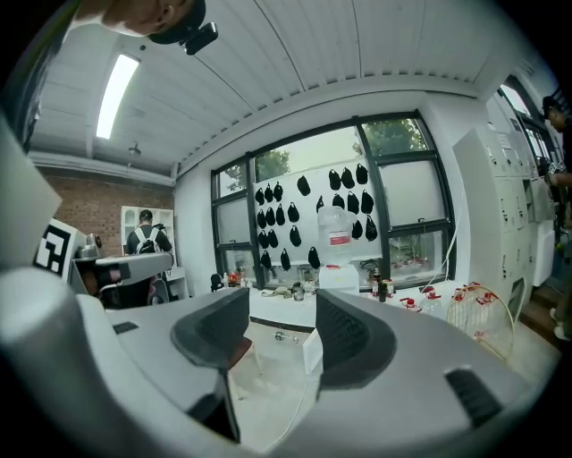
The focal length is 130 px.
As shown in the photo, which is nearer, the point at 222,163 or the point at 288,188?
the point at 288,188

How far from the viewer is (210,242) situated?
7.261 feet

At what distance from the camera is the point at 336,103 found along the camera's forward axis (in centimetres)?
123.3

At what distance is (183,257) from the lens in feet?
7.66

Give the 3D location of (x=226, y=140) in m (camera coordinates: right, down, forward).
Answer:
(-0.917, -1.287, 1.787)

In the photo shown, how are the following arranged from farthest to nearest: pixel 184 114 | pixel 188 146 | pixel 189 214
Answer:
pixel 189 214
pixel 188 146
pixel 184 114

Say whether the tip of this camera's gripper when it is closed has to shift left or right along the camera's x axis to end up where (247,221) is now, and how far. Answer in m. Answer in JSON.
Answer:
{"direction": "left", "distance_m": 0.595}

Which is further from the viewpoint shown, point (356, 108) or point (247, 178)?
point (247, 178)

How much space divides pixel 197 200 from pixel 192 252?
3.146 feet

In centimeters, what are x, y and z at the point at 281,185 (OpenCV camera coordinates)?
(-7.1, -54.9, 186.0)

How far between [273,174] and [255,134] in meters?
0.65

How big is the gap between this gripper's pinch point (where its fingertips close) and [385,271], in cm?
166.4

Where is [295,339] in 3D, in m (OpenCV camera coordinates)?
(0.098, 1.225, 1.180)

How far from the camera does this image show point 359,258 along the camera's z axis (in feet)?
4.76

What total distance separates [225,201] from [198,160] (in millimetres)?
970

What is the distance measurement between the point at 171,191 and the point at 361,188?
368.3 cm

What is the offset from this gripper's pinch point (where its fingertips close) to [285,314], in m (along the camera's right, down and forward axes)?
(0.000, 1.012, 1.319)

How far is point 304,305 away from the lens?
4.423 ft

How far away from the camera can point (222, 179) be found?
237.6 cm

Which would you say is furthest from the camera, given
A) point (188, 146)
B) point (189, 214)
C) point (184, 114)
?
point (189, 214)

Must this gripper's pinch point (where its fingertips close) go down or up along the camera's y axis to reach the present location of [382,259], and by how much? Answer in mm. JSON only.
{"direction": "down", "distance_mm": 346}

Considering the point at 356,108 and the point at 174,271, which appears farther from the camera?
the point at 174,271

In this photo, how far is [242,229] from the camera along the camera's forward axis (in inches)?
81.21

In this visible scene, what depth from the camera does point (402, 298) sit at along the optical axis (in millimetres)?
1029

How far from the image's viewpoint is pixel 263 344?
46.31 inches

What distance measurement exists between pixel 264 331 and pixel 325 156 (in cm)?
235.0

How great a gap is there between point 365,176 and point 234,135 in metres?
1.88
